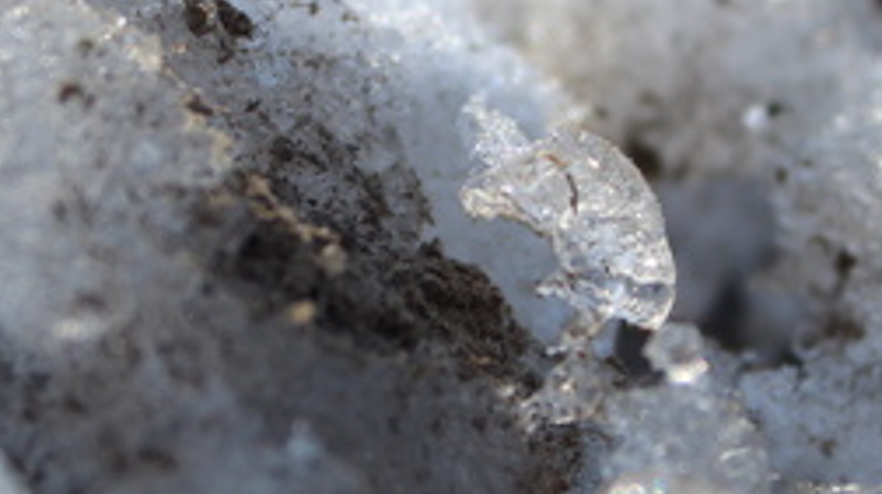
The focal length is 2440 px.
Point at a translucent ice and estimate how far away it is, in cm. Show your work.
Pixel: (579, 218)
Opposite edges: (477, 113), (670, 310)
Span in the image = sqrt((670 - 477)**2 + (310 - 113)**2) = 276 px
Real span ~ 1.8 cm
Distance = focal length * real span / span in the image = 2440 * 1.8 / 276 = 15.9 cm
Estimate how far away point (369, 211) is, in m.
0.157
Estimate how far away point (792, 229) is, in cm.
19.1
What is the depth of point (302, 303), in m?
0.142
